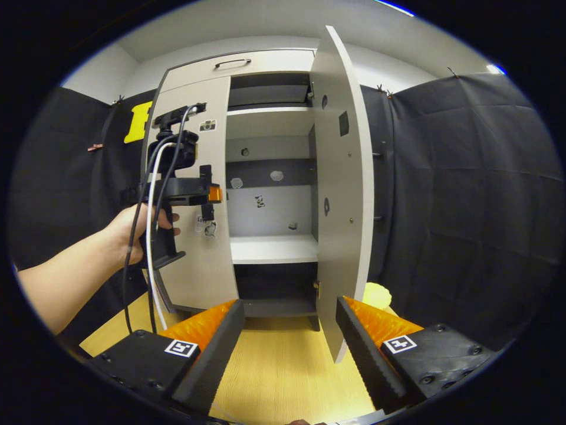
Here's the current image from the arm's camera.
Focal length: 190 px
<question>Under 0.35 meters from the camera, the spot at (270, 274)? Answer yes or no.</question>
<answer>no</answer>
<question>Under 0.5 meters from the camera, the spot at (382, 268)? Answer yes or no.</question>
<answer>no</answer>
<question>Under 0.24 meters from the camera, the spot at (276, 116)? Answer yes or no.</question>
<answer>no</answer>
<question>Under 0.2 meters from the camera, the spot at (254, 96)? Answer yes or no.</question>
<answer>no</answer>
<question>Under 0.3 meters from the camera, the spot at (417, 105)? Answer yes or no.</question>
<answer>no</answer>
